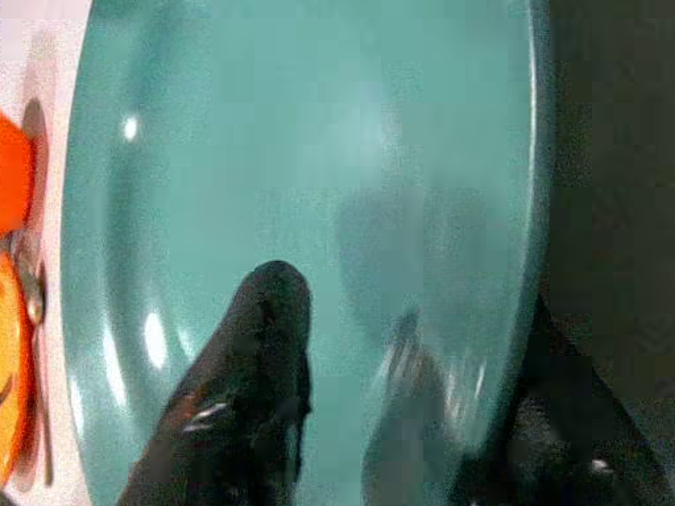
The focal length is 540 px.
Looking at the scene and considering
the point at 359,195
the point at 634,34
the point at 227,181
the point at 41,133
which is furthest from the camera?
the point at 41,133

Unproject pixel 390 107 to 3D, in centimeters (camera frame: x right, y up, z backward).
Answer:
(1.1, 3.1, -11.3)

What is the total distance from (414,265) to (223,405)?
54mm

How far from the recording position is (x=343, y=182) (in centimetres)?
12.5

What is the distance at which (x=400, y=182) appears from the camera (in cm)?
11.1

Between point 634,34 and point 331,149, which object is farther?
point 331,149

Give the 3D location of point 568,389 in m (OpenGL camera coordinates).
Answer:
(0.028, -0.016, -0.064)

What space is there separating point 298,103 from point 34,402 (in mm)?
401

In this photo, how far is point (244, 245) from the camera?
15.7 cm

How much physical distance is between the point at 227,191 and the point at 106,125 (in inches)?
3.02

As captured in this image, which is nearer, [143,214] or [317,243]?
[317,243]

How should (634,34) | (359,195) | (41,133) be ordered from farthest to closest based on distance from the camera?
(41,133) > (359,195) > (634,34)

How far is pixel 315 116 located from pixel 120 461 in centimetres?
13.7

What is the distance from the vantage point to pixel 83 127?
8.32 inches

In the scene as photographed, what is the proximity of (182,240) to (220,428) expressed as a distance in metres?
0.133

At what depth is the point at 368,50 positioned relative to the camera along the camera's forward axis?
0.116 metres

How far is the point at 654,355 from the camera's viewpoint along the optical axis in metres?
0.081

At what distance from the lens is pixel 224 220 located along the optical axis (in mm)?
166

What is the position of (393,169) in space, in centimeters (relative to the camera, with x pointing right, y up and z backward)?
(1.2, 1.8, -11.3)

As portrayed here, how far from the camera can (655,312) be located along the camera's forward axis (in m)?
0.081

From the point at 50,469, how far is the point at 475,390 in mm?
406

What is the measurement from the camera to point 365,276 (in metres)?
0.119

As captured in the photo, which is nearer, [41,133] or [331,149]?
[331,149]
